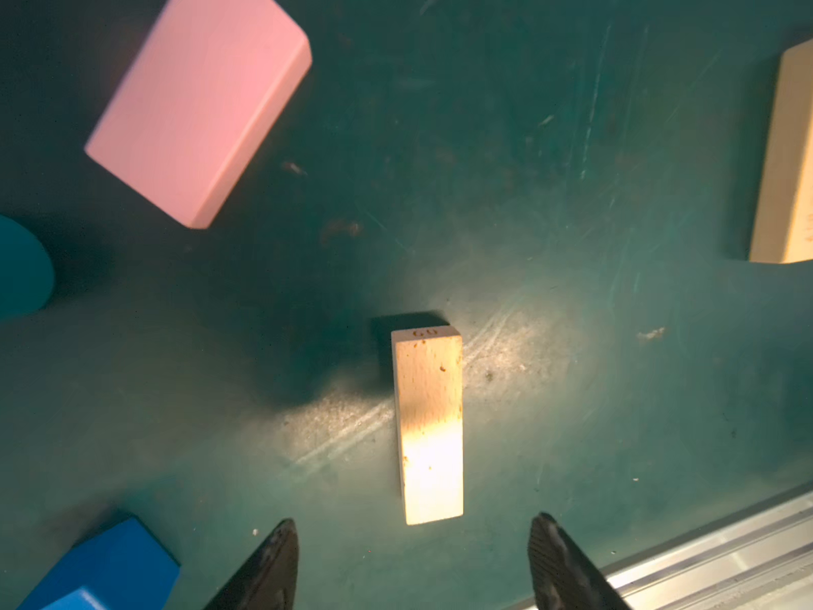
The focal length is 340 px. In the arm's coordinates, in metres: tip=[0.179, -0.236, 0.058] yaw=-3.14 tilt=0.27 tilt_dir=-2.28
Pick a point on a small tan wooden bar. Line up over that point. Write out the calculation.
Small tan wooden bar: at (428, 422)
Spot straight below the gripper: (394, 448)
Error right in the picture ≈ 0.012 m
Error up in the picture ≈ 0.010 m
Picture right, in the arm's axes = (cos(yaw), sin(yaw)) = (cos(-3.14), sin(-3.14)) = (-1.000, -0.002)
Picture up, in the arm's axes = (-sin(yaw), cos(yaw)) = (0.002, -1.000)
Move = error right × picture right + error up × picture up = 0.012 × (-1.000, -0.002) + 0.010 × (0.002, -1.000) = (-0.012, -0.010) m
Target = tip + move = (0.179, -0.236) + (-0.012, -0.010) = (0.167, -0.246) m
Distance to move = √((-0.012)² + (-0.010)²) = 0.016 m
Lined up already (within 0.02 m)? 0.016 < 0.02, so yes
